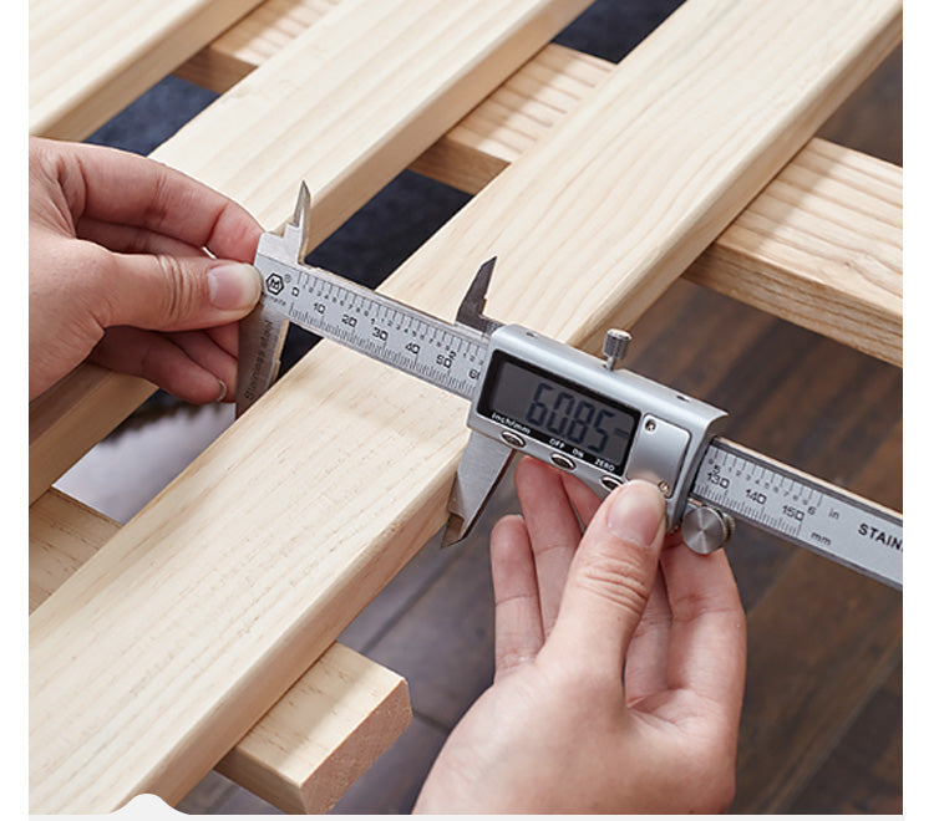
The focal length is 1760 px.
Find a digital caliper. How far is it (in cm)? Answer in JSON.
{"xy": [561, 413], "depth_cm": 48.3}
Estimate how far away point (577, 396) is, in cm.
48.0
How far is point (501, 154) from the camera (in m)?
0.56
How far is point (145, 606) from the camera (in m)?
0.47
